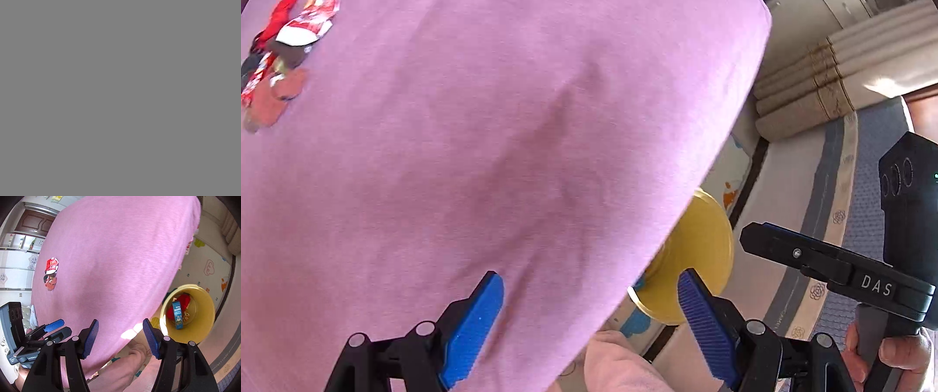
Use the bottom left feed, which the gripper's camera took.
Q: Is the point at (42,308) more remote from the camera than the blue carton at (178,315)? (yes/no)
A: yes
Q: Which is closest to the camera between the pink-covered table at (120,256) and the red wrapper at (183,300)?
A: the pink-covered table
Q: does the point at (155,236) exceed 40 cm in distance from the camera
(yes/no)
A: no
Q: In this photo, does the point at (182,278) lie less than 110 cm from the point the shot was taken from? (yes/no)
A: yes
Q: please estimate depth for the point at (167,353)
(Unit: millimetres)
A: 56 mm
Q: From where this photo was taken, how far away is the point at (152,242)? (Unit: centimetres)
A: 16.4 cm
